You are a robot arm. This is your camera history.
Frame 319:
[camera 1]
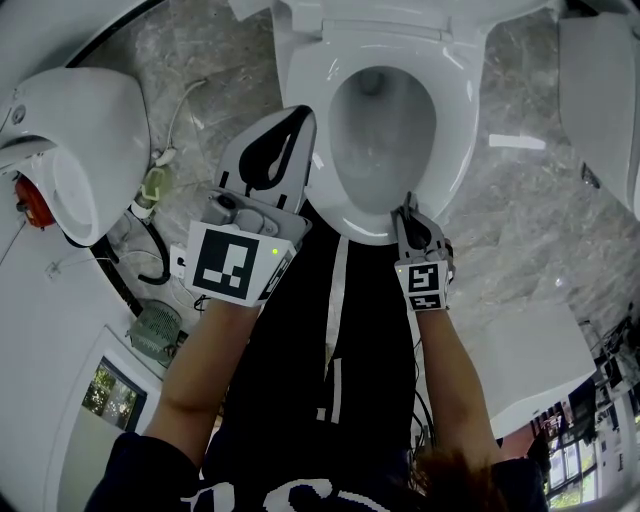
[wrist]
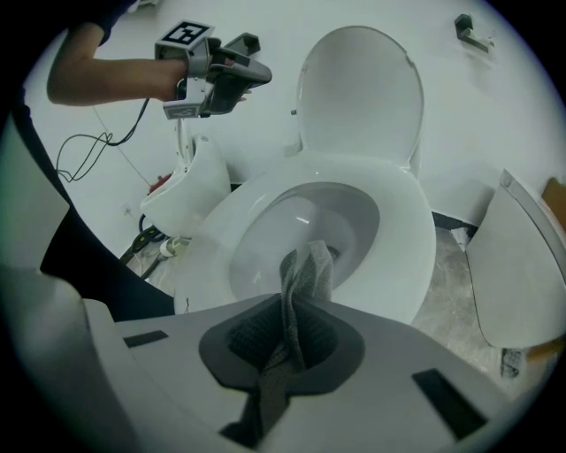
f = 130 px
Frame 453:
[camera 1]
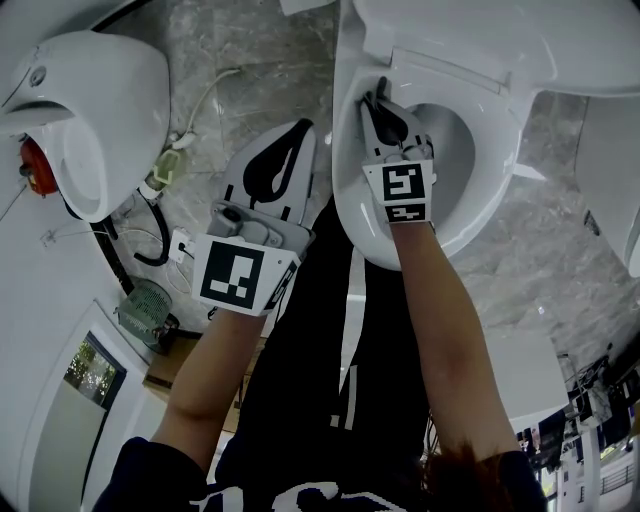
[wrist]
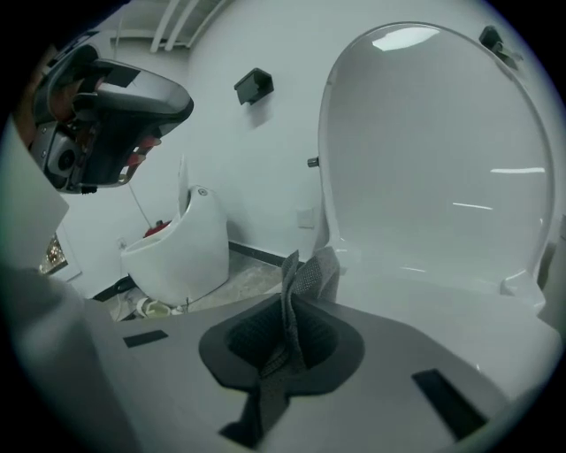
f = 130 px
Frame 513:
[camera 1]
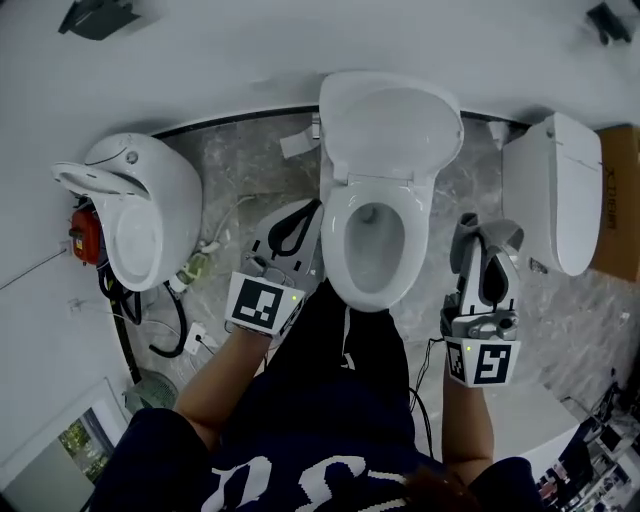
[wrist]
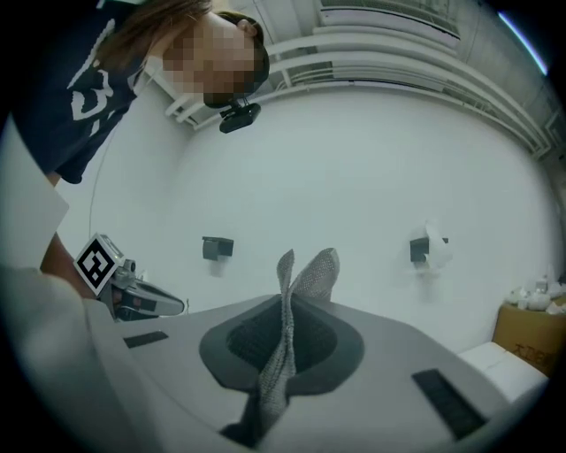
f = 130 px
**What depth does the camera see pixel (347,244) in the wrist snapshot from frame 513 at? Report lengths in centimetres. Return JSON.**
{"value_cm": 64.0}

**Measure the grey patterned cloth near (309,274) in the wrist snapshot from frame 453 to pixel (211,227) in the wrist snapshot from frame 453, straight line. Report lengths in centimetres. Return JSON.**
{"value_cm": 74.8}

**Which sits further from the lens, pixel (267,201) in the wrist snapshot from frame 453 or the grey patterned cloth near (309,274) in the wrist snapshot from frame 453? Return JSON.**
{"value": "pixel (267,201) in the wrist snapshot from frame 453"}

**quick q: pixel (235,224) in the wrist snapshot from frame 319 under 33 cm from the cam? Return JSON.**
{"value": true}

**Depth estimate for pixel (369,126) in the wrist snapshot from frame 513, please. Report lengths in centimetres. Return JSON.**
{"value_cm": 75.2}

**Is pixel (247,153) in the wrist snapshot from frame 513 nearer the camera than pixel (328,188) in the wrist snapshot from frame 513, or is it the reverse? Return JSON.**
{"value": "pixel (328,188) in the wrist snapshot from frame 513"}

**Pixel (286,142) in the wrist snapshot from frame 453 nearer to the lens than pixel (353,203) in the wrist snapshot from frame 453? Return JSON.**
{"value": false}

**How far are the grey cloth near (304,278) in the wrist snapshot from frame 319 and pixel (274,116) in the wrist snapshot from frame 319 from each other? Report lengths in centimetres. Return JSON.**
{"value_cm": 94.1}

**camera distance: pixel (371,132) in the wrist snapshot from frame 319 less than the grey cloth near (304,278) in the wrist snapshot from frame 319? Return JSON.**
{"value": false}

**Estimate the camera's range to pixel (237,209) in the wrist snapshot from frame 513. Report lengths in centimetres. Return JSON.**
{"value_cm": 88.8}

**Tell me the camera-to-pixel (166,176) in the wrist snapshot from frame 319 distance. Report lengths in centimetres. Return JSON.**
{"value_cm": 95.4}

